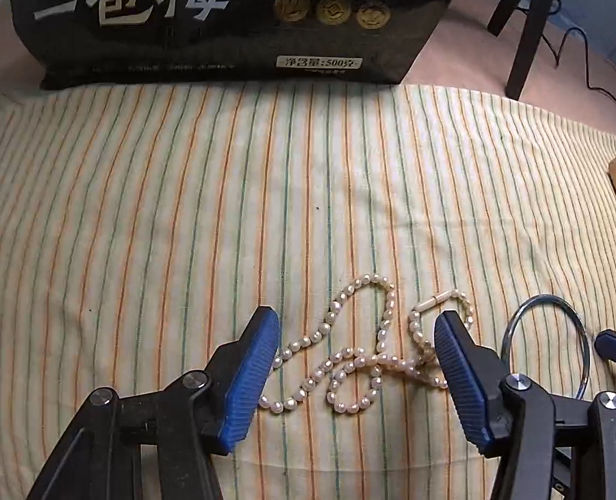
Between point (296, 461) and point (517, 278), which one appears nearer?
point (296, 461)

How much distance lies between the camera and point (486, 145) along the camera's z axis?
0.564 feet

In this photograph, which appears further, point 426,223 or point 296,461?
point 426,223

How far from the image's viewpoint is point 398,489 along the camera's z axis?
0.335ft

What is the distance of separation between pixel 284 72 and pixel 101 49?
10.4 centimetres

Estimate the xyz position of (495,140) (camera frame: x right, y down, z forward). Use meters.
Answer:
(0.115, -0.068, 0.176)

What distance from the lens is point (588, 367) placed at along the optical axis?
12.9 centimetres

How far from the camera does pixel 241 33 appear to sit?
135mm

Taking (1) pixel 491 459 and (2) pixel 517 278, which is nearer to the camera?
(1) pixel 491 459

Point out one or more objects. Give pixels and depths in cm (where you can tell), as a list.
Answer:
- tangled white pearl necklace (372, 350)
- striped cloth (135, 213): 12.7 cm

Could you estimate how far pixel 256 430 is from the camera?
0.348 ft

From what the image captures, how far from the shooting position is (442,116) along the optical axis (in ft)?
0.57

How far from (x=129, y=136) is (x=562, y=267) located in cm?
24.1

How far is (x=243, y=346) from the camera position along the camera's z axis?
0.09 metres

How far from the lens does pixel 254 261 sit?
0.13 metres

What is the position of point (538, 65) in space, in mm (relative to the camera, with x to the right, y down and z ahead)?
(234, -192, 246)

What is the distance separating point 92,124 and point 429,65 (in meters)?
0.22

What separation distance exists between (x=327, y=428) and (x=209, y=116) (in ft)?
0.48
